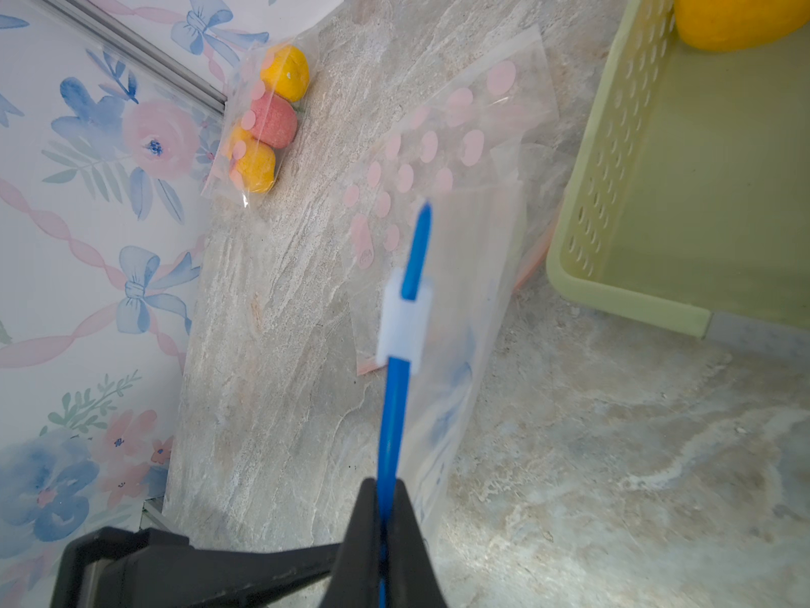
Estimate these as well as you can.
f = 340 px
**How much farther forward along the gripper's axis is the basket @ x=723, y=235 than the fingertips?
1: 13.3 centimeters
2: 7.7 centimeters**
1: 13.3 centimeters

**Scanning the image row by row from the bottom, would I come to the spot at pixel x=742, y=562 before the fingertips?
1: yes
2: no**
1: yes

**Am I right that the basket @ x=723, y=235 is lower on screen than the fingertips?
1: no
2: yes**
1: no

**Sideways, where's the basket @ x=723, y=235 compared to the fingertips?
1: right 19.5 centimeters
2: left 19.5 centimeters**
1: right 19.5 centimeters

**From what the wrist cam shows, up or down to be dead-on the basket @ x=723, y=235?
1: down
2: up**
2: up

